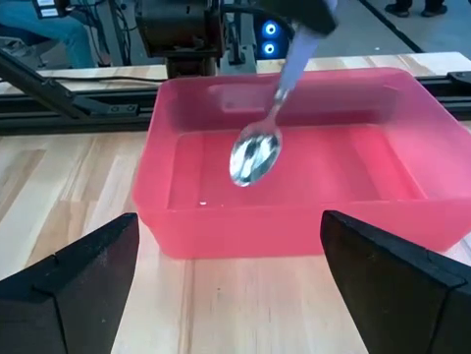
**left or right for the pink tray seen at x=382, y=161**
right

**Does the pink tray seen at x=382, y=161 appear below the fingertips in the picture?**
no

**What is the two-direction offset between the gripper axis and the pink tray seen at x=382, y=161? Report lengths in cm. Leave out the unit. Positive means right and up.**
16.4, -4.5

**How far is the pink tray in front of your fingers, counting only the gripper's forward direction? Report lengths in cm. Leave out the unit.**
20.8

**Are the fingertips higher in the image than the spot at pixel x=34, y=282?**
yes

